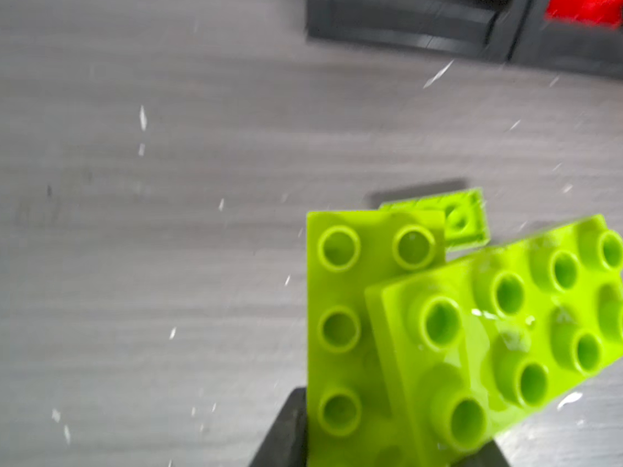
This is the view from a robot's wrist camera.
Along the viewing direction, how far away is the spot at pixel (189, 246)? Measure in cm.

It's 23.4 cm away.

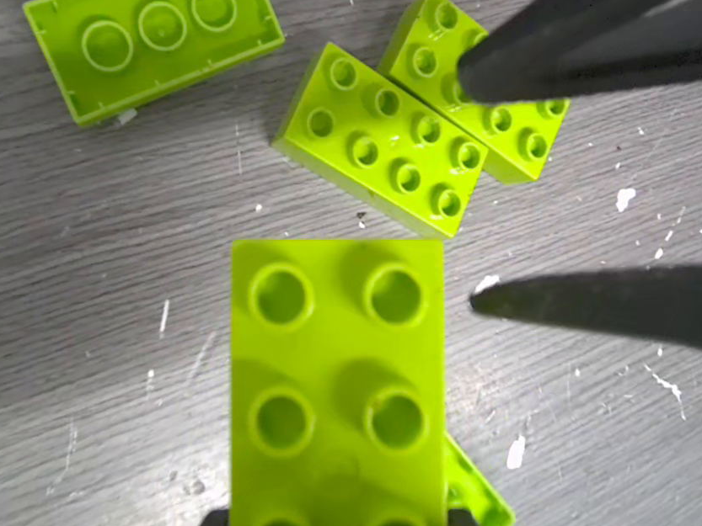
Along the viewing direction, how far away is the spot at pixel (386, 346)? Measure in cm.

It's 8.3 cm away.

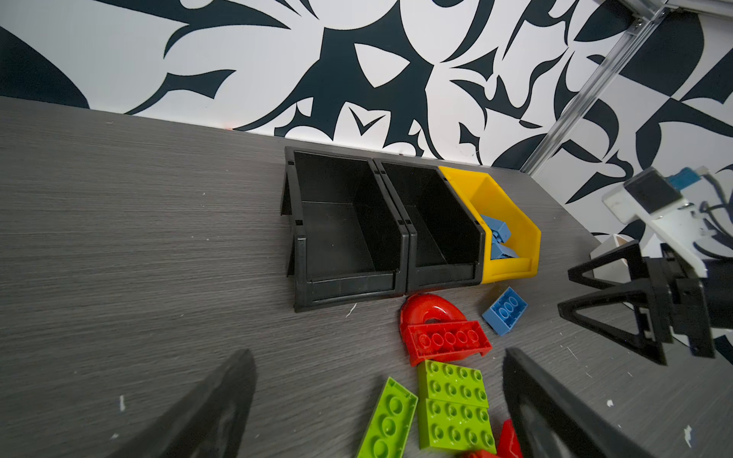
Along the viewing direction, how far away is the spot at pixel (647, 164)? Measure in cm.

It's 59.5 cm away.

